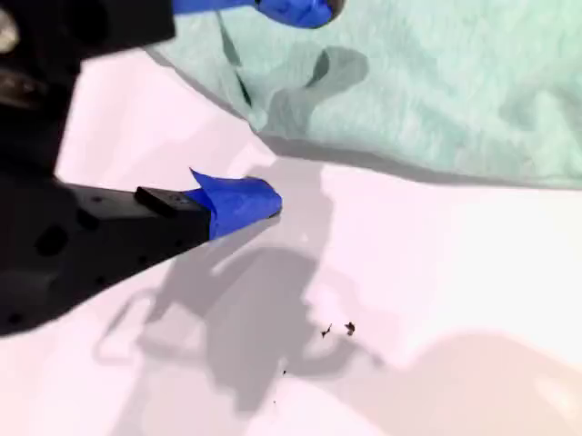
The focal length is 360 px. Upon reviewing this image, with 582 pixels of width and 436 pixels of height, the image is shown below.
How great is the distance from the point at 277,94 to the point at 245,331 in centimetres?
6.5

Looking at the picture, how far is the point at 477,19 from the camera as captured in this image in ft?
0.233

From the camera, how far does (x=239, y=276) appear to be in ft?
0.339

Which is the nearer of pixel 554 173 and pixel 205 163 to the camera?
pixel 554 173

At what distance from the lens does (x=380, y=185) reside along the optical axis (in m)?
0.084

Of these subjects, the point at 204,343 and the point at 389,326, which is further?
the point at 204,343

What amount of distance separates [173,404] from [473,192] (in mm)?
103

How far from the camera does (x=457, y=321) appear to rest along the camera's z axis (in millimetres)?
70

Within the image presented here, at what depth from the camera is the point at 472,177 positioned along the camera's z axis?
7.2cm

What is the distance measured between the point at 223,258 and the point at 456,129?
0.072 meters

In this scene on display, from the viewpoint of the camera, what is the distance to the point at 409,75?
3.05 inches

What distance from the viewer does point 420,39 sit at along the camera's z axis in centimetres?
7.6

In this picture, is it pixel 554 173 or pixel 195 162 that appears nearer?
pixel 554 173

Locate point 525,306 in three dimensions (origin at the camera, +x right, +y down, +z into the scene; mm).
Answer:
(42, 15, 64)

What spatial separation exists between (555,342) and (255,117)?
85 mm

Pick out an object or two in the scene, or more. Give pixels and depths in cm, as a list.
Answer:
- tshirt (454, 81): 7.3 cm

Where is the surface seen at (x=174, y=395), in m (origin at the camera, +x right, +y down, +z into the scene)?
(-0.037, 0.053, 0.110)

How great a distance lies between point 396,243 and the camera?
7.9cm
